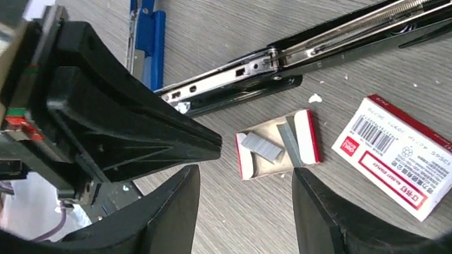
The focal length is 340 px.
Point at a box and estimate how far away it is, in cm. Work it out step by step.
Location: (415, 165)
Endpoints: (353, 116), (448, 190)
Span in the image = √((448 − 353)² + (190 − 116)²) = 120 px
Physical span ≈ 6.6 cm
Depth = focal length × physical span ÷ span in the image = 340 × 6.6 ÷ 120 = 18.7 cm
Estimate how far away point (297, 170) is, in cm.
13.9
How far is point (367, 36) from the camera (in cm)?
19.3
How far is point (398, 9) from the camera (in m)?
0.182
